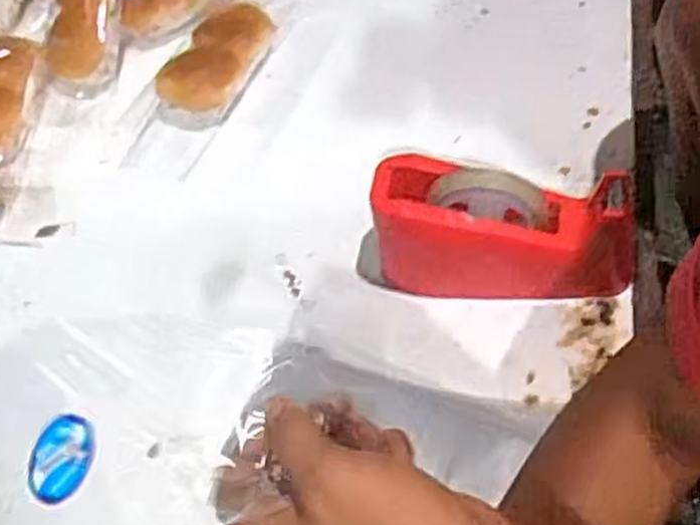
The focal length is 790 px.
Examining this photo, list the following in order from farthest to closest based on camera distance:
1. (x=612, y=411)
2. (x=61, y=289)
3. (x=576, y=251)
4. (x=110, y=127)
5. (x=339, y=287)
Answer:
(x=110, y=127) → (x=61, y=289) → (x=339, y=287) → (x=576, y=251) → (x=612, y=411)

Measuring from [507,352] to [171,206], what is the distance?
1.171 ft

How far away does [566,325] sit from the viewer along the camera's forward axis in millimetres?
618

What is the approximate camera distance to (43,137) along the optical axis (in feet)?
2.780

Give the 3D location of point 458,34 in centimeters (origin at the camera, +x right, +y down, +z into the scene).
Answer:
(12.0, -24.9, 84.3)

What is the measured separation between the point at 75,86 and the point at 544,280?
0.528 meters

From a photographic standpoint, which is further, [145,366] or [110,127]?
[110,127]

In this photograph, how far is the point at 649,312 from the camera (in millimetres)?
615

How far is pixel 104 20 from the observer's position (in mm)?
839

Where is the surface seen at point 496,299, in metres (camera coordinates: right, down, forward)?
(0.123, 0.031, 0.643)

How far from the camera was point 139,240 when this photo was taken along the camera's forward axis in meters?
0.772

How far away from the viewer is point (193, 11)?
862 mm

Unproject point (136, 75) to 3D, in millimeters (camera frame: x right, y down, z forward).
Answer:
(-211, -193, 860)

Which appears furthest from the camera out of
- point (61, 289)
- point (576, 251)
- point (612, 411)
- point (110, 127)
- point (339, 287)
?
point (110, 127)

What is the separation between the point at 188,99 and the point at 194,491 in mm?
383

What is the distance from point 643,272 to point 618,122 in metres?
0.167

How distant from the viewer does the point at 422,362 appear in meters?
0.626

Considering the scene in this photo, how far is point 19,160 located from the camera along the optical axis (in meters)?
0.835

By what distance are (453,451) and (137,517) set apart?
9.42 inches

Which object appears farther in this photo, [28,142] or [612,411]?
[28,142]

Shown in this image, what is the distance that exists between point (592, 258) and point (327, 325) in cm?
22.2

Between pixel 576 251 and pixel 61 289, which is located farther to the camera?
pixel 61 289

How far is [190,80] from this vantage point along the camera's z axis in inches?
32.17
